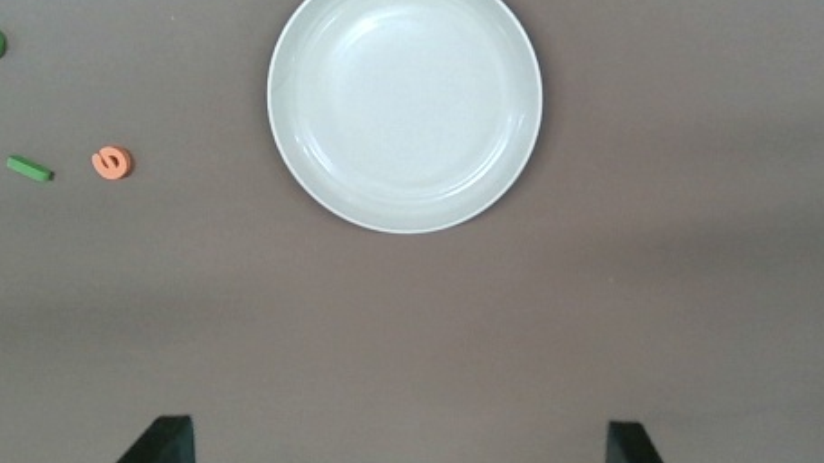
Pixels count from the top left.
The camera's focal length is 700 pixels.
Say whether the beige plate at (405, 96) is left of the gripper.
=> Yes
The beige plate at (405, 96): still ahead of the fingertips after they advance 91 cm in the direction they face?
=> No
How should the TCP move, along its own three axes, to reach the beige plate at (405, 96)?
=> Left by 2.1 cm, up by 8.1 cm, forward by 36.9 cm
